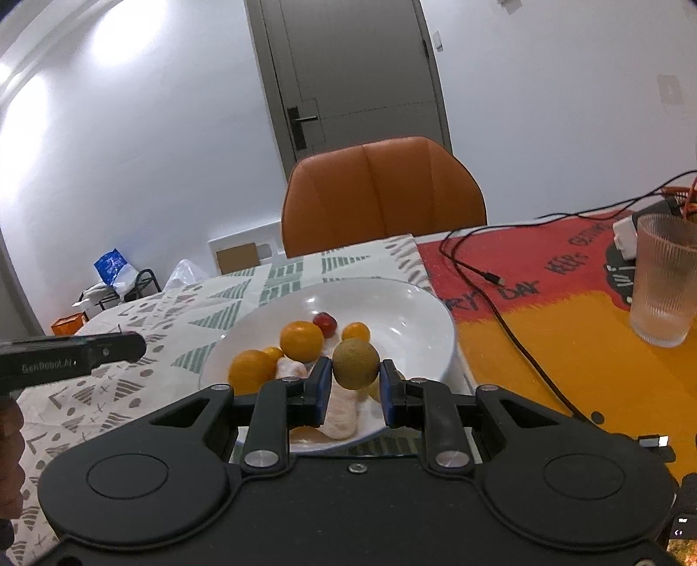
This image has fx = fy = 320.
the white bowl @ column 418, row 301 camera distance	28cm
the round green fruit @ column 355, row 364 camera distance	13cm
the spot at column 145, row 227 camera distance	165cm
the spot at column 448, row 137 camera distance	157cm
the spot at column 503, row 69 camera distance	83cm
